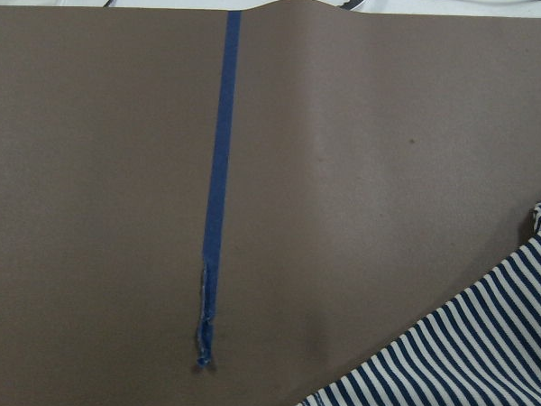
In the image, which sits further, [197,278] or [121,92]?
[121,92]

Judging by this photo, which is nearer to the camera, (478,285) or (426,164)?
(478,285)

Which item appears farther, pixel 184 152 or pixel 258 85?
pixel 258 85

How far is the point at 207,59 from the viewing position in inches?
11.81

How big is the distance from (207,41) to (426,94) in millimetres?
160

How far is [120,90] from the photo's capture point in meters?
0.29

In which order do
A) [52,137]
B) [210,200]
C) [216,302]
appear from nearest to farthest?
[216,302] < [210,200] < [52,137]

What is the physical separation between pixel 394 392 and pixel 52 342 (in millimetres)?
173

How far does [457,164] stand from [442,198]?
0.03 meters

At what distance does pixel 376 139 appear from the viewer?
269 mm

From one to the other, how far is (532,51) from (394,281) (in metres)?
0.21

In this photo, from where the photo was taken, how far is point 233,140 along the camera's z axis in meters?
0.27

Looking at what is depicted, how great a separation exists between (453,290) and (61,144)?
25.0cm

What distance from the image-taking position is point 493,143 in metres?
0.27

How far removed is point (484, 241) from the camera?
0.24m

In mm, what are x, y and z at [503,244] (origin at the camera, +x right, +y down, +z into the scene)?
(134, 24, 238)

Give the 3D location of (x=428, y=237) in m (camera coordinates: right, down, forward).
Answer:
(0.091, 0.020, 0.239)

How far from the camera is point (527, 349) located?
211 millimetres

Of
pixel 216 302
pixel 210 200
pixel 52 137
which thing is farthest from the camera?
pixel 52 137

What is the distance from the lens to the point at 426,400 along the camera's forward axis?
0.20 m

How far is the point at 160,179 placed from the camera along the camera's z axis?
25.7cm

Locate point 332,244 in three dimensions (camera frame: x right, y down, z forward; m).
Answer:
(0.035, 0.024, 0.238)

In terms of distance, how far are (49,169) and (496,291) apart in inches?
10.59
